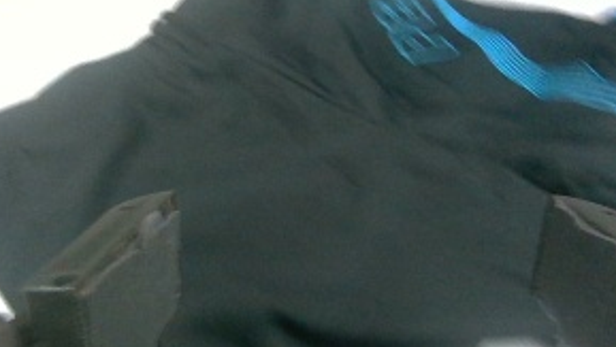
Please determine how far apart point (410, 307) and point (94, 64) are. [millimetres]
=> 230 mm
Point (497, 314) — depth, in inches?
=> 8.0 in
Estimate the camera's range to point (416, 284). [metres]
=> 0.209 m
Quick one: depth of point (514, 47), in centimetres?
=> 33.0 cm
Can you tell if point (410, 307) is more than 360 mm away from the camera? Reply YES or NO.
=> NO
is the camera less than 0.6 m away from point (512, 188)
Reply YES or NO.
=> YES
